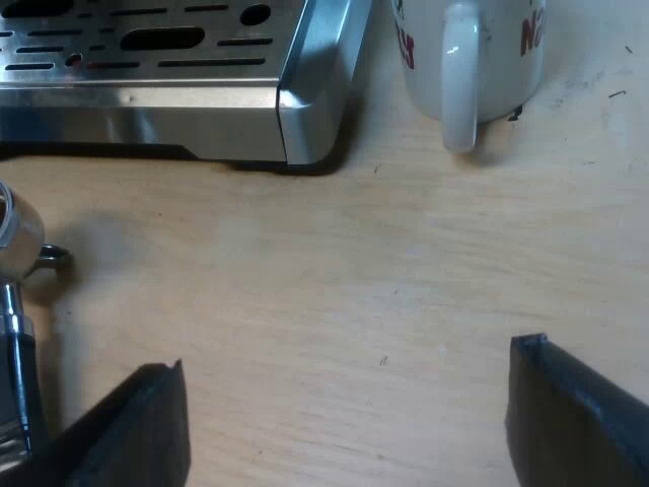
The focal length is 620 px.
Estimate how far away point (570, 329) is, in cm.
28.6
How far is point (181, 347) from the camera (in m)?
0.325
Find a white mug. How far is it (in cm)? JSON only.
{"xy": [472, 53], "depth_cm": 28.2}
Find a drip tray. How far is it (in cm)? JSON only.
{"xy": [235, 80], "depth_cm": 33.8}
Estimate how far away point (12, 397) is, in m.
0.298
